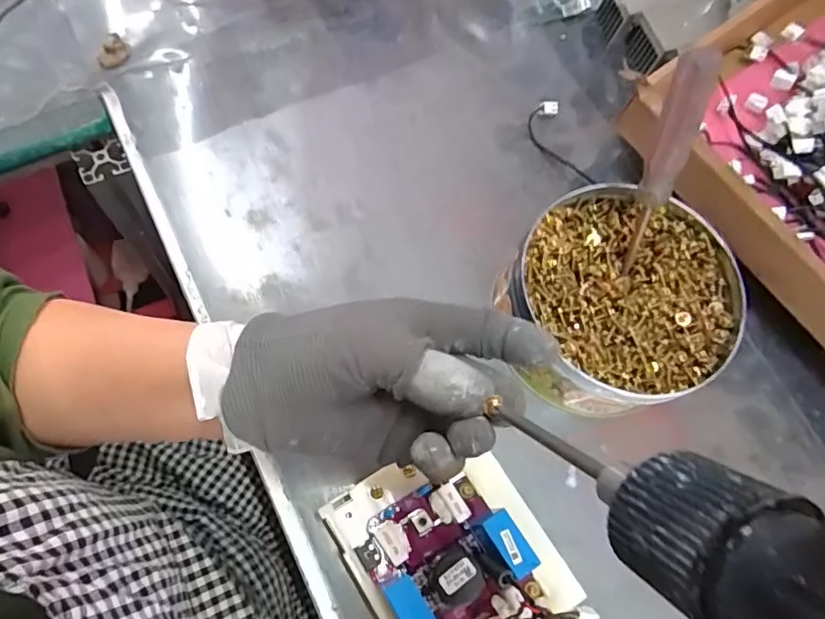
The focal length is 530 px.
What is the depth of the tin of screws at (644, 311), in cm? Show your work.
Edge pixels: (493, 300), (747, 300)
Real size across the view ~ 17.7 cm
Apparent size = 747 - 493 = 254 px
Depth = focal length * real size / apparent size = 530 * 17.7 / 254 = 36.9 cm
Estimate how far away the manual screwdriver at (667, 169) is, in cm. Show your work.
Edge pixels: (699, 48), (627, 275)
Real size across the view ~ 14.1 cm
Apparent size = sqrt((699 - 627)**2 + (275 - 48)**2) = 238 px
Depth = focal length * real size / apparent size = 530 * 14.1 / 238 = 31.4 cm
